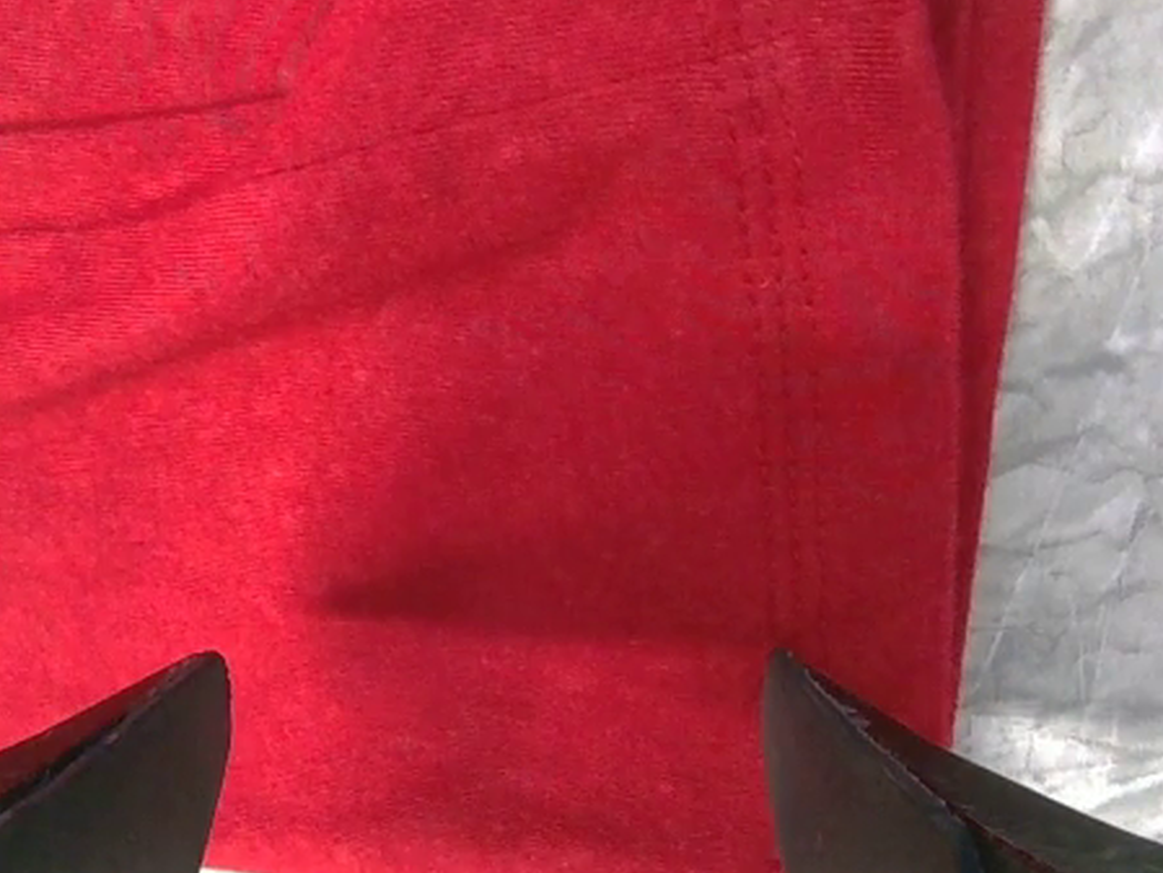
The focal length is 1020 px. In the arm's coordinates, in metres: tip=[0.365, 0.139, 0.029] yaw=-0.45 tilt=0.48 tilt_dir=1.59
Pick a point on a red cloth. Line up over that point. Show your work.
Red cloth: pixel (472, 338)
Spot straight below the gripper: (515, 632)
Error right in the image ≈ -0.006 m
Error up in the image ≈ 0.046 m
Image right, in the arm's axes = (cos(yaw), sin(yaw)) = (cos(-0.45), sin(-0.45)) = (0.900, -0.435)
Image up, in the arm's axes = (-sin(yaw), cos(yaw)) = (0.435, 0.900)
Move = error right × image right + error up × image up = -0.006 × (0.900, -0.435) + 0.046 × (0.435, 0.900) = (0.015, 0.044) m
New position = tip + move = (0.365, 0.139) + (0.015, 0.044) = (0.380, 0.183) m
Length of the move = √(0.015² + 0.044²) = 0.046 m
Already lined up (within 0.02 m)? 0.046 ≥ 0.02, so no
